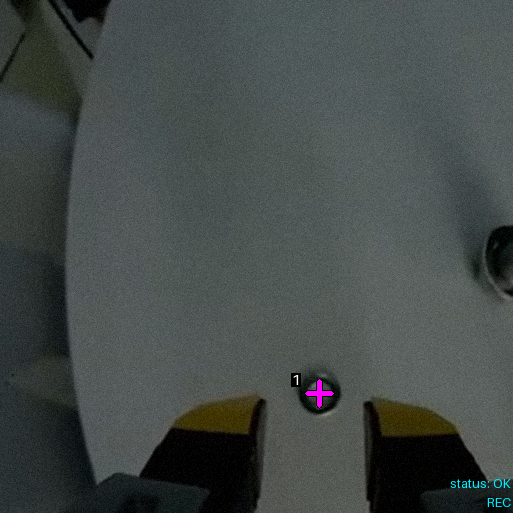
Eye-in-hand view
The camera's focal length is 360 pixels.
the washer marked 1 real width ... 0.8 in
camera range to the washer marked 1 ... 5.8 in
